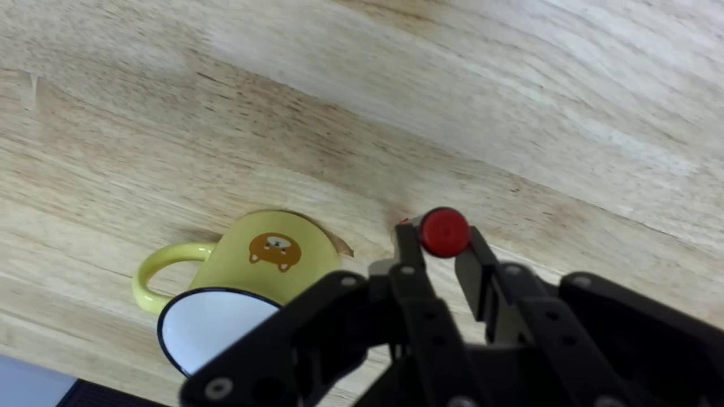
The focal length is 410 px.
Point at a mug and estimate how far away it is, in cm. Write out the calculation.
Pixel: (272, 255)
Edge pixels: (157, 324), (304, 218)
Apparent span = √((304 − 157)² + (324 − 218)²) = 181 px
True span ≈ 10.6 cm
Depth = focal length × true span / apparent span = 410 × 10.6 / 181 = 24.0 cm
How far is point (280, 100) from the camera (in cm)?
24.8
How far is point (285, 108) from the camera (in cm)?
25.0
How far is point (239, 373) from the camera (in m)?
0.086
